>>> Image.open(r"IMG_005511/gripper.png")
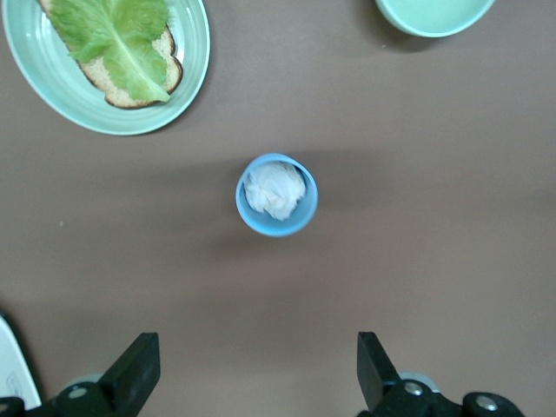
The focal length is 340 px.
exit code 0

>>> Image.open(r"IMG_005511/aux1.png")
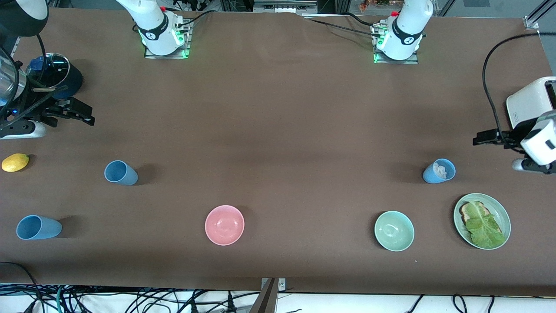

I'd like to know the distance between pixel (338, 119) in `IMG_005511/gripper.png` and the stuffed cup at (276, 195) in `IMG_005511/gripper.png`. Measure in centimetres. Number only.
12.4

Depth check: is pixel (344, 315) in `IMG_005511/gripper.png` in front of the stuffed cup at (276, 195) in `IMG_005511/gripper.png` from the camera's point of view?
no

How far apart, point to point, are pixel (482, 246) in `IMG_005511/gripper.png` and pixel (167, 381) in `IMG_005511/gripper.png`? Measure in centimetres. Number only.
50.4

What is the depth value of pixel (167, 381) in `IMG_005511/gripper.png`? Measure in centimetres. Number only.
50.3

